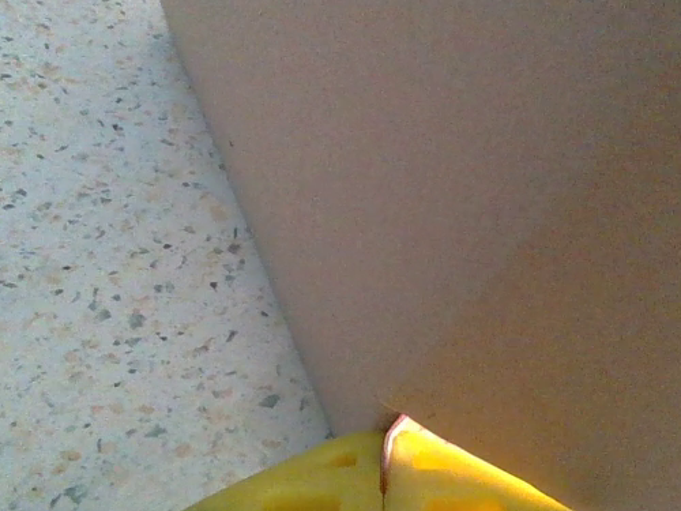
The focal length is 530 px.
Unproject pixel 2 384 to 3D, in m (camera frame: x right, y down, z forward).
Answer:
(-0.067, 0.026, 0.109)

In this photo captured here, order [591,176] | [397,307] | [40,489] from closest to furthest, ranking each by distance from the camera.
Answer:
[591,176] → [397,307] → [40,489]

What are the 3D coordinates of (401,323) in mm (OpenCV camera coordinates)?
(9, 10, 75)

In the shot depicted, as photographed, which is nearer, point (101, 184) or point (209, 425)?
point (209, 425)

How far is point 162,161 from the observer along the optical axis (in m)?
0.15

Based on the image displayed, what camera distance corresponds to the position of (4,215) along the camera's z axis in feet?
0.43

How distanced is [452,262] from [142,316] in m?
0.08

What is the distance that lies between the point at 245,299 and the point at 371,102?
0.237 feet

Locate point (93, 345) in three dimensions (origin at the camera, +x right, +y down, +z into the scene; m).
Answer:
(-0.053, 0.019, 0.117)

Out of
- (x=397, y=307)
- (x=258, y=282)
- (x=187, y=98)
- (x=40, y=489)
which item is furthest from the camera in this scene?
(x=187, y=98)

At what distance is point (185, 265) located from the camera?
13.1 centimetres

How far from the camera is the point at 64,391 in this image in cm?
11.0

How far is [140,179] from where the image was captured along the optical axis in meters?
0.14

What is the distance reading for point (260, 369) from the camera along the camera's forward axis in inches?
4.73

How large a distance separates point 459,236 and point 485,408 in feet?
0.08

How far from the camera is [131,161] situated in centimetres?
14.5

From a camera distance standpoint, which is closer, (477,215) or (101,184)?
(477,215)

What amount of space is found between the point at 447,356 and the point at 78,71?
145mm

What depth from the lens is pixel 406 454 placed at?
0.08m

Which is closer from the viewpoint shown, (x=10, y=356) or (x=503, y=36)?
(x=503, y=36)

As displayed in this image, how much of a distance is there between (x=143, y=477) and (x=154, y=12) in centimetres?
14.7

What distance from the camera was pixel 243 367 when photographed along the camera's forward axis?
12.0 centimetres
